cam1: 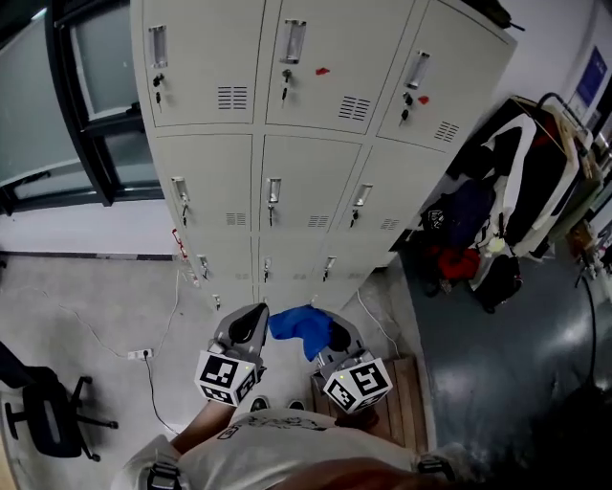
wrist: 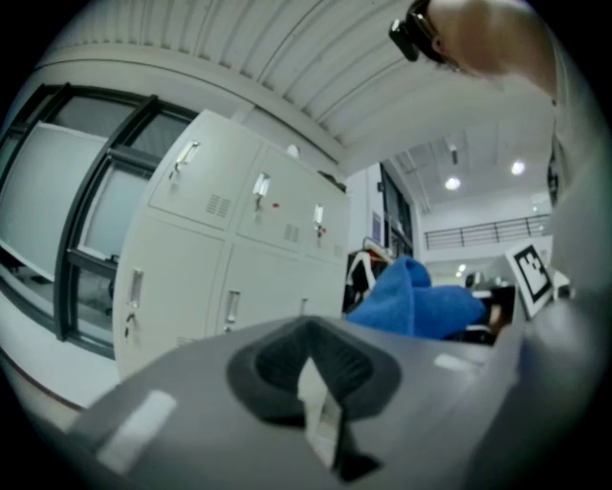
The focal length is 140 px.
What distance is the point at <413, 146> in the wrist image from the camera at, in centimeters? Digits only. 108.8
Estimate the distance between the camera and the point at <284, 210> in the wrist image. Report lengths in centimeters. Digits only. 57.4
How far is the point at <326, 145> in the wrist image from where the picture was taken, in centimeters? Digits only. 141.7
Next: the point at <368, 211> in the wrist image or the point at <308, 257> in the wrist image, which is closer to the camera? point at <308, 257> in the wrist image
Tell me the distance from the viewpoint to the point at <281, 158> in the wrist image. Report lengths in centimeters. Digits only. 59.0
